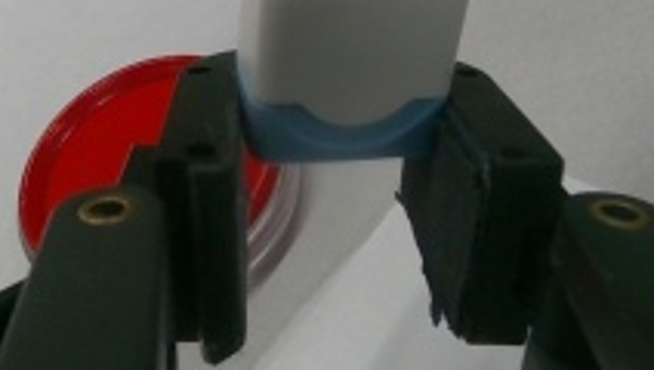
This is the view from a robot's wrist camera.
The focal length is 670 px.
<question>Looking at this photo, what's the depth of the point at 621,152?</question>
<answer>169 millimetres.</answer>
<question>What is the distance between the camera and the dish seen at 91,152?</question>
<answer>188 millimetres.</answer>
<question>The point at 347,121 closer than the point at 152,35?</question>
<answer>Yes.</answer>
